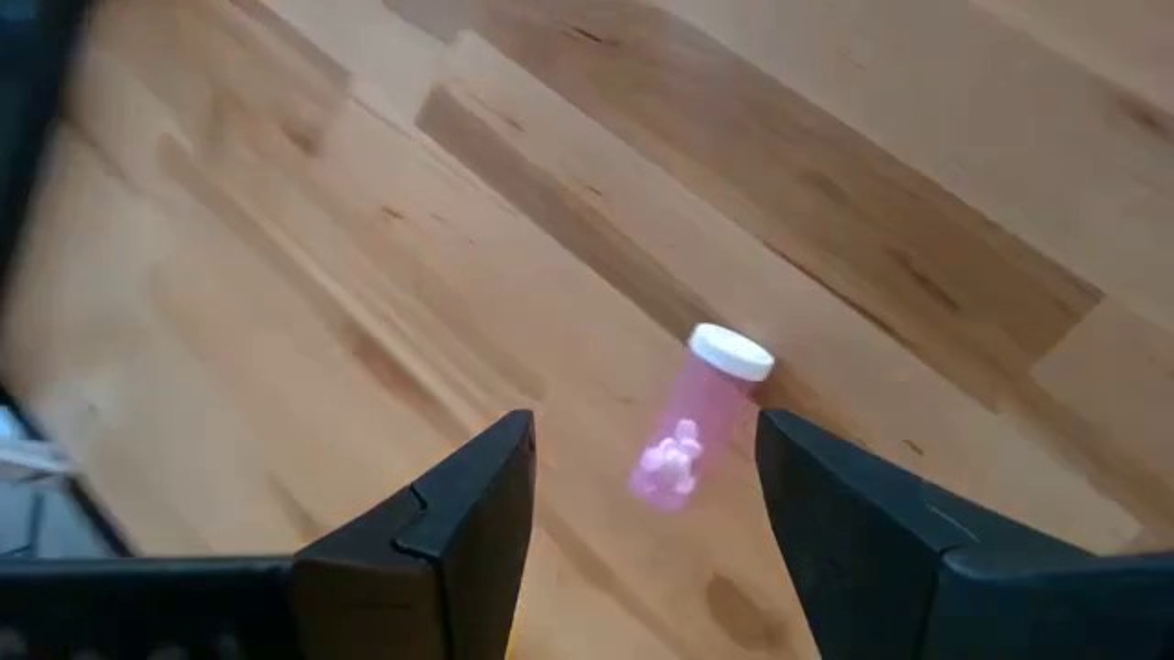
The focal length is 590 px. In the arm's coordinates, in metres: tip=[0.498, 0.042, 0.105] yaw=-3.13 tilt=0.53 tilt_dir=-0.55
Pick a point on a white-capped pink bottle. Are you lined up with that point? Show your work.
White-capped pink bottle: at (694, 420)
Where the gripper would land: (758, 366)
Offset right in the image ≈ -0.024 m
Offset up in the image ≈ -0.023 m
Image right, in the arm's axes = (cos(yaw), sin(yaw)) = (cos(-3.13), sin(-3.13)) = (-1.000, -0.012)
Image up, in the arm's axes = (-sin(yaw), cos(yaw)) = (0.012, -1.000)
Move = offset right × image right + offset up × image up = -0.024 × (-1.000, -0.012) + (-0.023) × (0.012, -1.000) = (0.024, 0.023) m
Goal = tip + move = (0.498, 0.042) + (0.024, 0.023) = (0.522, 0.065) m
Length of the move = √(0.024² + 0.023²) = 0.033 m
Lined up (within 0.02 m)? 0.033 ≥ 0.02, so no
